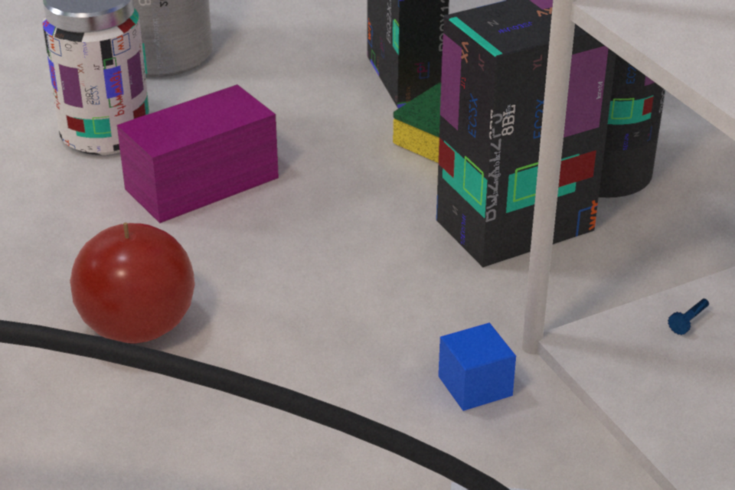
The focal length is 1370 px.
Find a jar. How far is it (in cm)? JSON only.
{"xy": [95, 70], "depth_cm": 98.3}
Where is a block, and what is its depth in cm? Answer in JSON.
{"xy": [476, 366], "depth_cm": 78.9}
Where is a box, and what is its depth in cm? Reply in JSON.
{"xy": [510, 125], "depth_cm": 86.0}
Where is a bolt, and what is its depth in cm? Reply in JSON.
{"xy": [684, 319], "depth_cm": 83.9}
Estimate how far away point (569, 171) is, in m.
0.91
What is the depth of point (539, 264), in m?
0.81
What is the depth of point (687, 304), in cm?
87.3
